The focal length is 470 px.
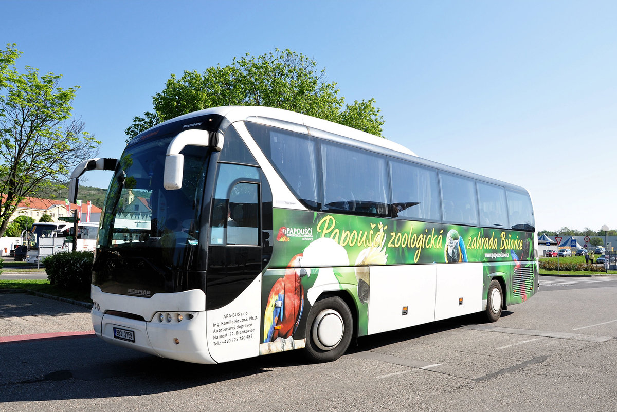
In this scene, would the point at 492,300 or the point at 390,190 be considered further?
the point at 492,300

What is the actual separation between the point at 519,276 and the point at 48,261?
49.6ft

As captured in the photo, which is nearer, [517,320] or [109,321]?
[109,321]

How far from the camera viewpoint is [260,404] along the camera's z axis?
4.90 meters

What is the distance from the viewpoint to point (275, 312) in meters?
6.00

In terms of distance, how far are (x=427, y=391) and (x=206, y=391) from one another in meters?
2.53

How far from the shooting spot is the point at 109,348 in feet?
26.1

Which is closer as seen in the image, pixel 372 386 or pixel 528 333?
pixel 372 386

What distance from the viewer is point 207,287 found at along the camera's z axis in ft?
17.3

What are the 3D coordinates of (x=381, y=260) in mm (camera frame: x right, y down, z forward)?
(1214, 914, 7809)

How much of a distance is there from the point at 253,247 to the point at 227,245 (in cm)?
37

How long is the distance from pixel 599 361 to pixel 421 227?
3490 millimetres

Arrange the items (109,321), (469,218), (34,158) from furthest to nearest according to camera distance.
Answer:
(34,158) > (469,218) > (109,321)

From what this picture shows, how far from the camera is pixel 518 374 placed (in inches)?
242

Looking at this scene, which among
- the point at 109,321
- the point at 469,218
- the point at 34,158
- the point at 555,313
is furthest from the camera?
the point at 34,158

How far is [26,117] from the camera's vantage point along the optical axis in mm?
16391

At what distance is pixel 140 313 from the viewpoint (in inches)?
218

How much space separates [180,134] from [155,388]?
9.79 ft

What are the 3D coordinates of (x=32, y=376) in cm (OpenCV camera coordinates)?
(-353, 218, 599)

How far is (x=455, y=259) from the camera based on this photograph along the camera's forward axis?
988 centimetres

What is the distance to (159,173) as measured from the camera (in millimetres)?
5887

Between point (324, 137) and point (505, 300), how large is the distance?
7.45 m

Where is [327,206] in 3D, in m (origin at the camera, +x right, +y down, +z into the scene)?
(0.28, 0.00, 6.89)
